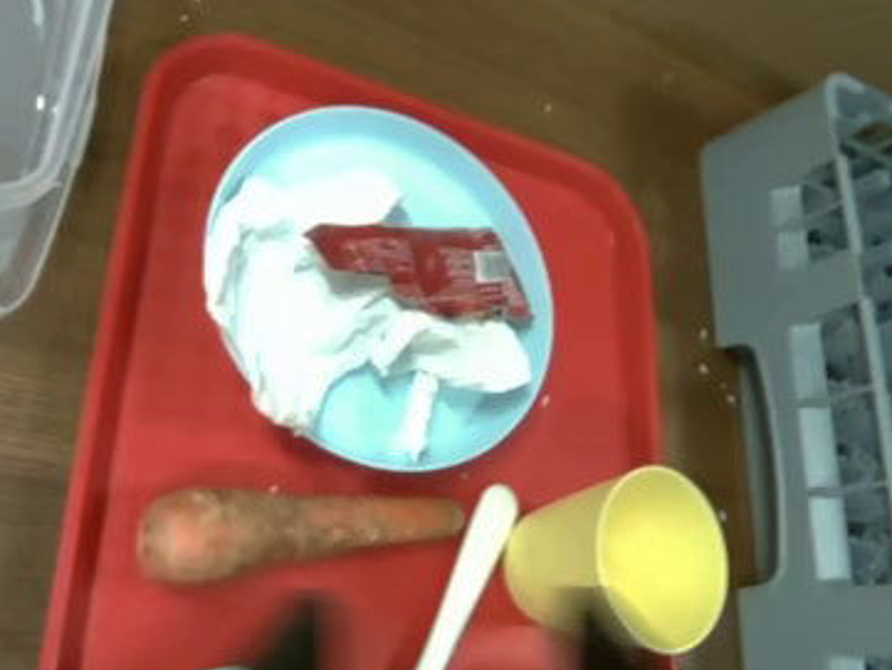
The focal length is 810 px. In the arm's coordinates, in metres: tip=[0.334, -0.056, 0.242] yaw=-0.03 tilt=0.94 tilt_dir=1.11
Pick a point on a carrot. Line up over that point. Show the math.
Carrot: pixel (218, 535)
Going straight down, the gripper lands at: (116, 638)
Gap right in the picture ≈ 0.025 m
Gap up in the picture ≈ 0.037 m
Picture right, in the arm's axes = (cos(yaw), sin(yaw)) = (cos(-0.03), sin(-0.03)) = (1.000, -0.030)
Picture up, in the arm's axes = (-sin(yaw), cos(yaw)) = (0.030, 1.000)
Move = gap right · picture right + gap up · picture up = 0.025 · (1.000, -0.030) + 0.037 · (0.030, 1.000) = (0.026, 0.036) m
Target = tip + move = (0.334, -0.056) + (0.026, 0.036) = (0.360, -0.020) m
Distance to move = √(0.026² + 0.036²) = 0.044 m
Already lined up (within 0.02 m)? 0.044 ≥ 0.02, so no
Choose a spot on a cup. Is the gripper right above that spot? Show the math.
Cup: pixel (626, 542)
Going straight down, the gripper lands at: (116, 638)
Gap right in the picture ≈ 0.216 m
Gap up in the picture ≈ 0.045 m
Picture right, in the arm's axes = (cos(yaw), sin(yaw)) = (cos(-0.03), sin(-0.03)) = (1.000, -0.030)
Picture up, in the arm's axes = (-sin(yaw), cos(yaw)) = (0.030, 1.000)
Move = gap right · picture right + gap up · picture up = 0.216 · (1.000, -0.030) + 0.045 · (0.030, 1.000) = (0.217, 0.039) m
Target = tip + move = (0.334, -0.056) + (0.217, 0.039) = (0.551, -0.017) m
Distance to move = √(0.217² + 0.039²) = 0.220 m
Lined up (within 0.02 m)? 0.220 ≥ 0.02, so no
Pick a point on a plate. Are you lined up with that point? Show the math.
Plate: pixel (329, 142)
Going straight down, the gripper lands at: (116, 638)
Gap right in the picture ≈ 0.065 m
Gap up in the picture ≈ 0.236 m
Picture right, in the arm's axes = (cos(yaw), sin(yaw)) = (cos(-0.03), sin(-0.03)) = (1.000, -0.030)
Picture up, in the arm's axes = (-sin(yaw), cos(yaw)) = (0.030, 1.000)
Move = gap right · picture right + gap up · picture up = 0.065 · (1.000, -0.030) + 0.236 · (0.030, 1.000) = (0.072, 0.234) m
Target = tip + move = (0.334, -0.056) + (0.072, 0.234) = (0.406, 0.178) m
Distance to move = √(0.072² + 0.234²) = 0.245 m
Lined up (within 0.02 m)? 0.245 ≥ 0.02, so no
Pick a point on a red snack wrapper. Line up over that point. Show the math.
Red snack wrapper: pixel (448, 270)
Going straight down, the gripper lands at: (116, 638)
Gap right in the picture ≈ 0.120 m
Gap up in the picture ≈ 0.168 m
Picture right, in the arm's axes = (cos(yaw), sin(yaw)) = (cos(-0.03), sin(-0.03)) = (1.000, -0.030)
Picture up, in the arm's axes = (-sin(yaw), cos(yaw)) = (0.030, 1.000)
Move = gap right · picture right + gap up · picture up = 0.120 · (1.000, -0.030) + 0.168 · (0.030, 1.000) = (0.125, 0.164) m
Target = tip + move = (0.334, -0.056) + (0.125, 0.164) = (0.459, 0.108) m
Distance to move = √(0.125² + 0.164²) = 0.206 m
Already lined up (within 0.02 m)? 0.206 ≥ 0.02, so no
